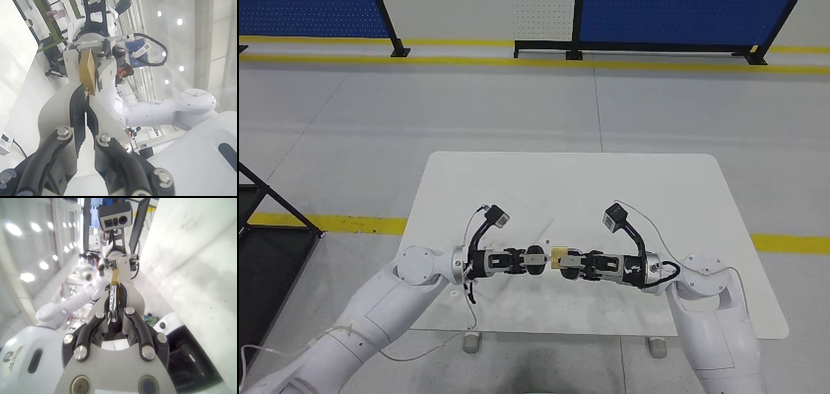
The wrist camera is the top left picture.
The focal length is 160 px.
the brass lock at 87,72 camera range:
13 centimeters
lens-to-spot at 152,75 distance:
558 centimeters
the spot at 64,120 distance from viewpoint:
10 centimeters
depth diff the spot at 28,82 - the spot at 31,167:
150 centimeters
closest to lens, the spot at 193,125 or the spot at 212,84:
the spot at 193,125
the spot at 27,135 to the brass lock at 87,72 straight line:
142 centimeters
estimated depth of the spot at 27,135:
128 centimeters
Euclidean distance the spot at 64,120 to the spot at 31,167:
4 centimeters
